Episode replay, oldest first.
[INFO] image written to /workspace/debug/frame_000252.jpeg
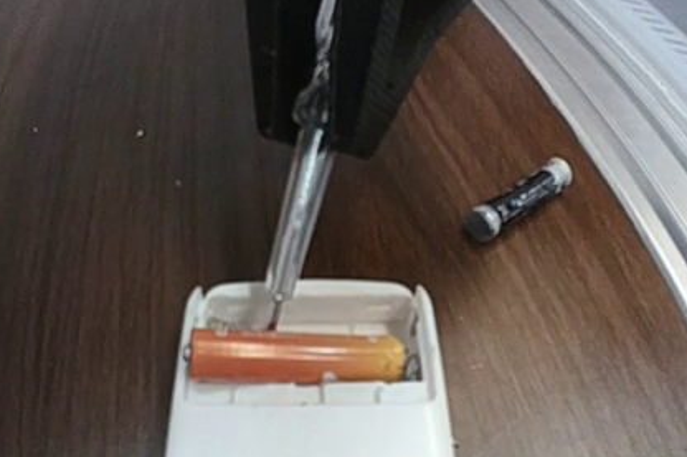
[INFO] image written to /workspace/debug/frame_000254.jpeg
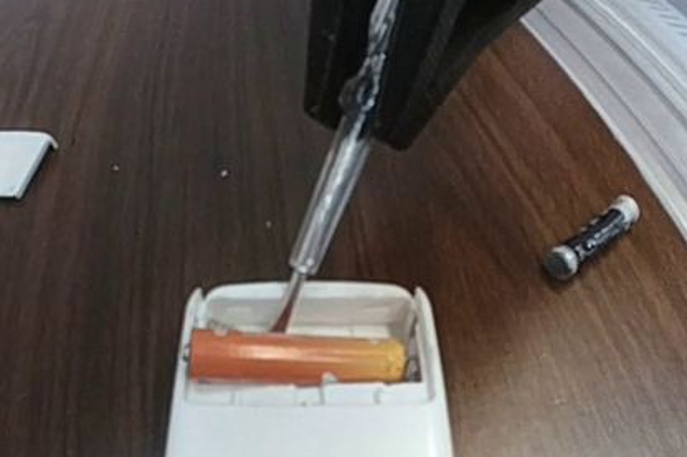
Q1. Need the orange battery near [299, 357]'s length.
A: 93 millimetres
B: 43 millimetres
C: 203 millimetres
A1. B

